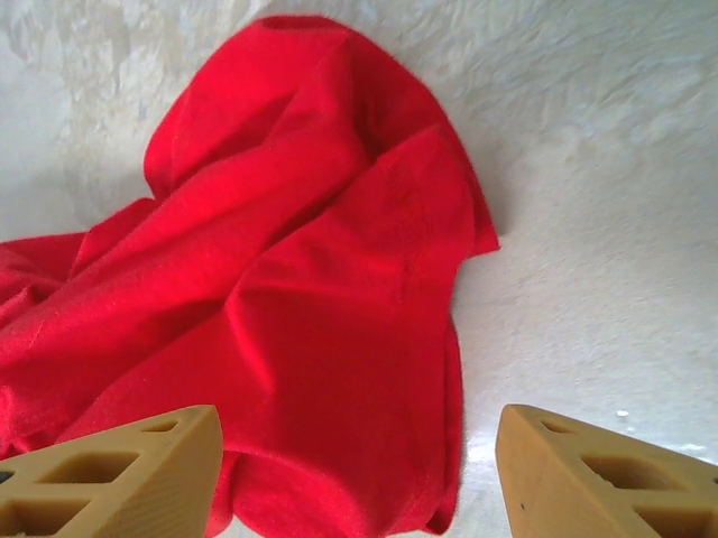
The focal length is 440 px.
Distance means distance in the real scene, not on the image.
how far is it point (451, 415) to point (429, 266) Answer: About 6.0 cm apart.
Could you estimate how far point (195, 426) is from the camera? Answer: Roughly 8.1 cm from the viewpoint.
Looking at this photo, is point (451, 415) or point (429, 266) farther from where the picture was taken? Answer: Point (451, 415).
How far back from the lens is point (527, 223)? Answer: Looks like 13.7 cm.
How far away from the viewer does point (369, 105) sit? Answer: Its depth is about 14.2 cm.
